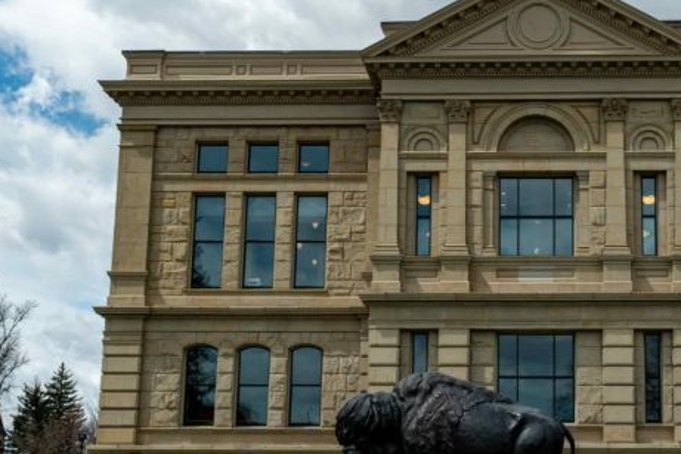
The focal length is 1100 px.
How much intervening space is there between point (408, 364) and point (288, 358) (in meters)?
5.31

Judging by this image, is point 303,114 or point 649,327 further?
point 303,114

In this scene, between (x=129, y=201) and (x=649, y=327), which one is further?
(x=129, y=201)

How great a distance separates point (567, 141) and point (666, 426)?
10.3 metres

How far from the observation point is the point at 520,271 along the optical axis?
36.8 meters

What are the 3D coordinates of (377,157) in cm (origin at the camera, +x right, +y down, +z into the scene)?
(139, -255, 4077)

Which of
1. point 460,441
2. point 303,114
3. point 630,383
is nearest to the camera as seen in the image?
point 460,441

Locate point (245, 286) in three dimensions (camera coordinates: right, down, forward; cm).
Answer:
(-342, 219, 4144)

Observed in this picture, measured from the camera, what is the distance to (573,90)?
3773 centimetres

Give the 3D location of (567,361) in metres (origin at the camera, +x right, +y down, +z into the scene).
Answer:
(7.59, 4.49, 36.14)

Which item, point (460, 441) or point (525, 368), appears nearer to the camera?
point (460, 441)

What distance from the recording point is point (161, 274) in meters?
41.8

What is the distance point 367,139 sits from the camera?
4122 cm

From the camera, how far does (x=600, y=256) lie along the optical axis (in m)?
36.1

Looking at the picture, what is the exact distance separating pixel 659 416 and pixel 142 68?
2313 cm

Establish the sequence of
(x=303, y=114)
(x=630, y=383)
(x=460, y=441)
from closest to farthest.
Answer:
(x=460, y=441)
(x=630, y=383)
(x=303, y=114)

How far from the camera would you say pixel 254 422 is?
40.2 meters

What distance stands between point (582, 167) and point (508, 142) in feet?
9.05

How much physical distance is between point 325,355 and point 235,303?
12.6 feet

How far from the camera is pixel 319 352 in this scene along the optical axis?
4020cm

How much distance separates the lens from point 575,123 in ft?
124

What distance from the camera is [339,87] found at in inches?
1619

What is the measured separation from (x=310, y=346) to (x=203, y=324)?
4.03 meters
